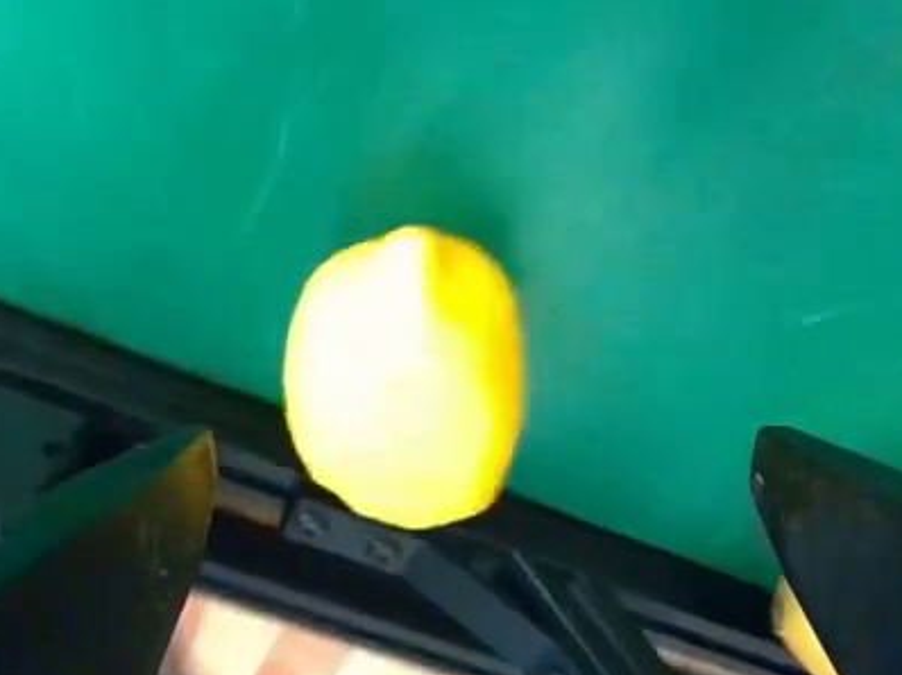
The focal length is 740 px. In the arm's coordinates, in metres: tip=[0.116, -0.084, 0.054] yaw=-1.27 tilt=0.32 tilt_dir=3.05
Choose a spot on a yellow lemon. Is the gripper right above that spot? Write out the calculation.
Yellow lemon: at (402, 377)
Spot straight below the gripper: (502, 348)
Gap right in the picture ~ -0.017 m
Gap up in the picture ~ -0.002 m
Picture right, in the arm's axes = (cos(yaw), sin(yaw)) = (cos(-1.27), sin(-1.27)) = (0.296, -0.955)
Picture up, in the arm's axes = (-sin(yaw), cos(yaw)) = (0.955, 0.296)
Move = gap right * picture right + gap up * picture up = -0.017 * (0.296, -0.955) + (-0.002) * (0.955, 0.296) = (-0.007, 0.016) m
Goal = tip + move = (0.116, -0.084) + (-0.007, 0.016) = (0.109, -0.068) m
Length of the move = sqrt((-0.007)**2 + 0.016**2) = 0.017 m
Lined up (within 0.02 m)? 0.017 < 0.02, so yes
